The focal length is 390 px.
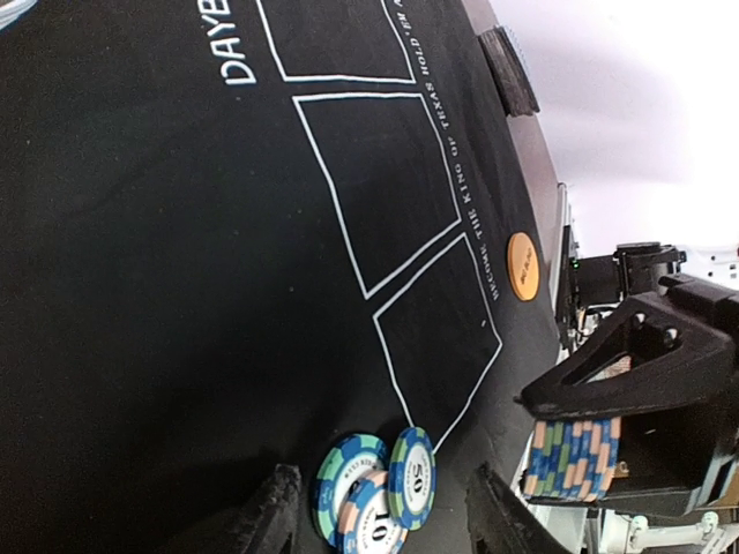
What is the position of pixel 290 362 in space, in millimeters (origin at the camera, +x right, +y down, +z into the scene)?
(-24, 20, 100)

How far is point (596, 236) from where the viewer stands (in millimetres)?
609

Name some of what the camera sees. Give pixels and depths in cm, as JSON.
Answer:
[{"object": "black mat", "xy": [173, 289], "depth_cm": 7.6}]

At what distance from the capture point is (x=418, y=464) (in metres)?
0.134

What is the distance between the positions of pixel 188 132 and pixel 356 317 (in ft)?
0.246

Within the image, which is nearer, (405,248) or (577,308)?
(405,248)

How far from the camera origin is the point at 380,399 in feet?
0.426

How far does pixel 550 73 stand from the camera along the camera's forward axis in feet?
1.525

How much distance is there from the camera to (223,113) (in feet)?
0.293

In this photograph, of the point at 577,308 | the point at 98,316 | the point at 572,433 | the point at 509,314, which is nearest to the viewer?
the point at 98,316

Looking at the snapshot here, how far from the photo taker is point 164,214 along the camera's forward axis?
7.5 centimetres

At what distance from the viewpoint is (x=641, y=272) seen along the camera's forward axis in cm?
37.3

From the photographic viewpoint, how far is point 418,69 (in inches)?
7.27

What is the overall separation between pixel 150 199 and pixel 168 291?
0.81 inches

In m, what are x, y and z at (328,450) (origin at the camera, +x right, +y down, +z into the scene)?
(-0.015, 0.048, 0.107)

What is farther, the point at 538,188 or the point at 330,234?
the point at 538,188

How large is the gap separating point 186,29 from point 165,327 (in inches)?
3.06

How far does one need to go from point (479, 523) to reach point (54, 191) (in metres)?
0.120
